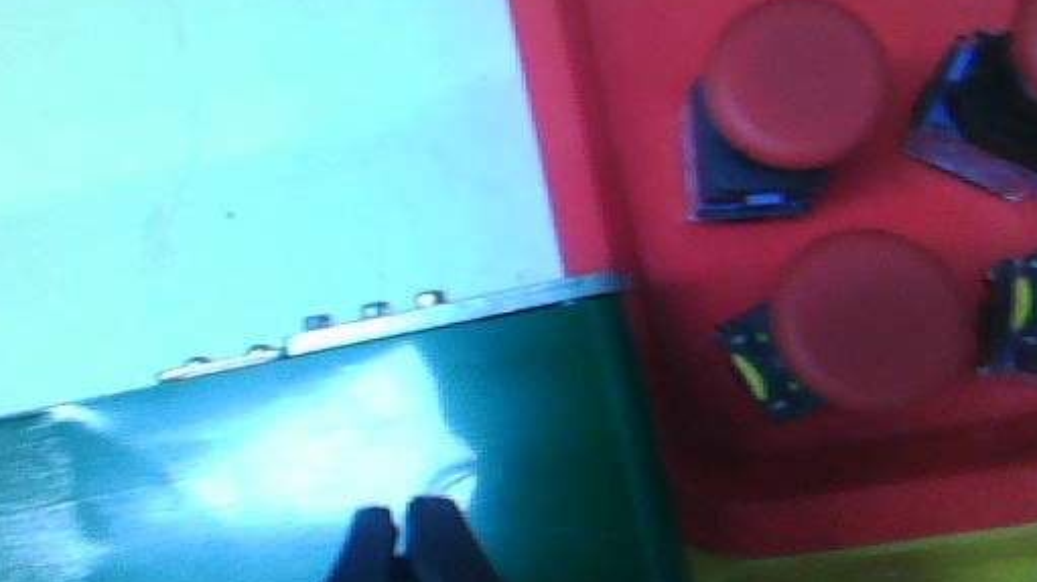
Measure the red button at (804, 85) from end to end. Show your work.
Real size ≈ 3.7 cm
Opposite edges: (716, 41), (876, 121)
Size in pixels = √((876 − 716)² + (121 − 41)²) = 179 px
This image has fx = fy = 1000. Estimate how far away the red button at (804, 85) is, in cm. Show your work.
Distance = focal length × real size / size in pixels = 1000 × 3.7 / 179 = 20.7 cm
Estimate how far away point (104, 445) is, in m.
0.233
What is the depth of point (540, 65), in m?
0.271
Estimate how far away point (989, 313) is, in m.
0.267
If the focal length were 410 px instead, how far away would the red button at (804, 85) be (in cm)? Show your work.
Distance = focal length × real size / size in pixels = 410 × 3.7 / 179 = 8.5 cm
